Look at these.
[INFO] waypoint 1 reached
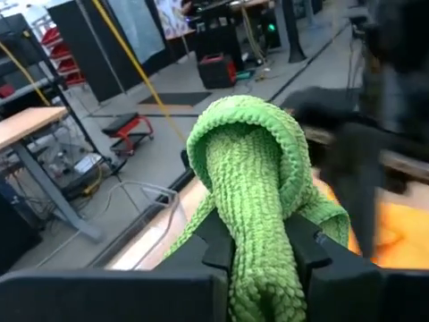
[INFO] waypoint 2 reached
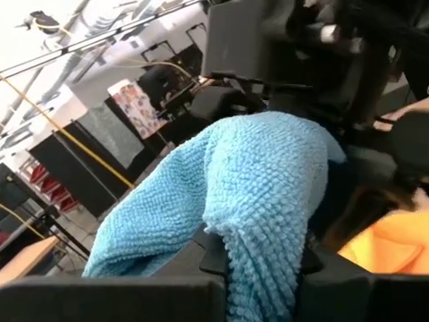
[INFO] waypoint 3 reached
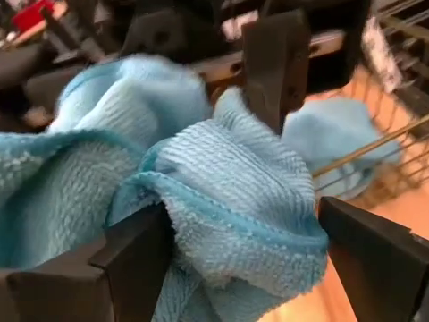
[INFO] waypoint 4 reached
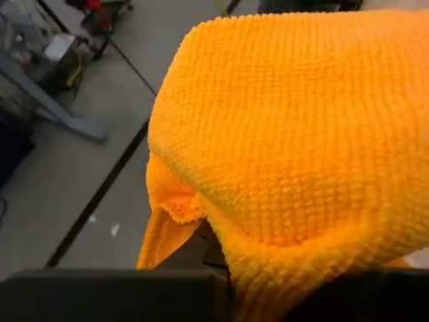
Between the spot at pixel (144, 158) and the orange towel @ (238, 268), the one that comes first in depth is the orange towel @ (238, 268).
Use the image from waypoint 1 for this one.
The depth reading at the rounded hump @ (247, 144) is 0.3 ft.
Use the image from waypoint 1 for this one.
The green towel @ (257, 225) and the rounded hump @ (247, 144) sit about 0.1 ft from each other.
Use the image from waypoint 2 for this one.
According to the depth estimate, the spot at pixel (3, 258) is 7.1 ft from the camera.
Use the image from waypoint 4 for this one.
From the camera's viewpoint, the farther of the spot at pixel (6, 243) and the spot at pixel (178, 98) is the spot at pixel (6, 243).
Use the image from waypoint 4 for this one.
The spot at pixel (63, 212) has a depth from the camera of 4.9 ft.
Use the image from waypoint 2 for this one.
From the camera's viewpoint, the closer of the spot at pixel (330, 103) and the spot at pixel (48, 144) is the spot at pixel (330, 103).
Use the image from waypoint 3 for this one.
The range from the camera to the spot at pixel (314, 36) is 0.5 ft.
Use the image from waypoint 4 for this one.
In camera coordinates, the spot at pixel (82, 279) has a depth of 0.1 ft.
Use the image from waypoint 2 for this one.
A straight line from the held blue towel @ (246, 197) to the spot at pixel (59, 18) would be 15.9 ft long.
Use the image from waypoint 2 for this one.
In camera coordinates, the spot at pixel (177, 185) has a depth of 0.4 ft.
